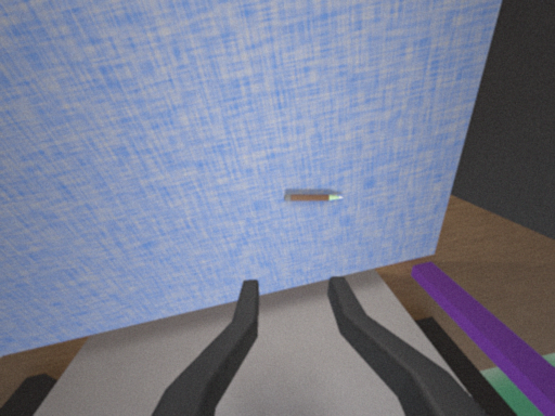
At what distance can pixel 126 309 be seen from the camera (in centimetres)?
39.8

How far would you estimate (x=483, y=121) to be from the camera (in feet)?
1.622

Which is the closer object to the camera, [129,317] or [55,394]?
[129,317]

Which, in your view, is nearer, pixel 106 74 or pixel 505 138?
pixel 106 74

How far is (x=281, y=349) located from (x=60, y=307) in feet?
1.793

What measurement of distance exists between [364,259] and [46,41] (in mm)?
563

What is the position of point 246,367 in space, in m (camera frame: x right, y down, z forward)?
(-0.092, 0.475, 0.566)

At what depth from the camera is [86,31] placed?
8.01 inches

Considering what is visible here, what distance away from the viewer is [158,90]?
0.768ft

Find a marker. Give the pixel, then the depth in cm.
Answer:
(309, 197), 31.5 cm

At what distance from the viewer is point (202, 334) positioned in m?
0.681

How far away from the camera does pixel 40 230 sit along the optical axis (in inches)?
11.74

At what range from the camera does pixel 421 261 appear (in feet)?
5.873

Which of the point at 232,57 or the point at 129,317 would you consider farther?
the point at 129,317

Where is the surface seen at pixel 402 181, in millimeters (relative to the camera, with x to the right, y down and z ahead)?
(219, -47, 334)

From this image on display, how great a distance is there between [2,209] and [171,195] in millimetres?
237

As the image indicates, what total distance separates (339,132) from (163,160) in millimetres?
260

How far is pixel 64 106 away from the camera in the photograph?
9.08 inches
